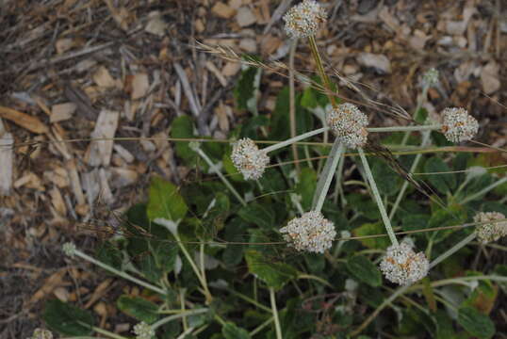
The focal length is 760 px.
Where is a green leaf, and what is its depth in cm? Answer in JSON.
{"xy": [67, 318], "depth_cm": 51.6}
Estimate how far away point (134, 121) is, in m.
0.583
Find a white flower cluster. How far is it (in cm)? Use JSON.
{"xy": [310, 233], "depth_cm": 38.0}
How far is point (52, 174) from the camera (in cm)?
57.3
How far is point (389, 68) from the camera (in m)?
0.596
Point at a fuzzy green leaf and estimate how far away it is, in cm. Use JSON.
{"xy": [365, 270], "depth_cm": 47.8}
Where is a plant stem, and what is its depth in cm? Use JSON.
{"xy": [292, 101], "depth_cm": 53.7}
